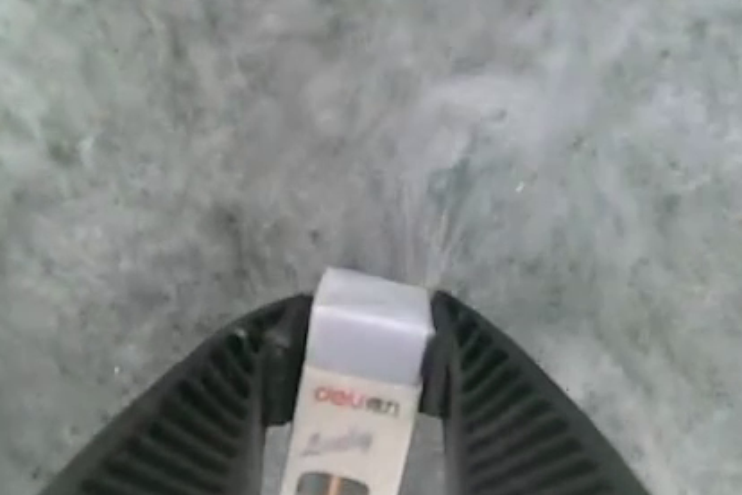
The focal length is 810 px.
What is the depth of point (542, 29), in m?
0.141
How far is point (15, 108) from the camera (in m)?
0.144
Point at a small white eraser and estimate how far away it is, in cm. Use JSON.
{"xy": [353, 413], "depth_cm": 12.2}
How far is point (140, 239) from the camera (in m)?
0.150
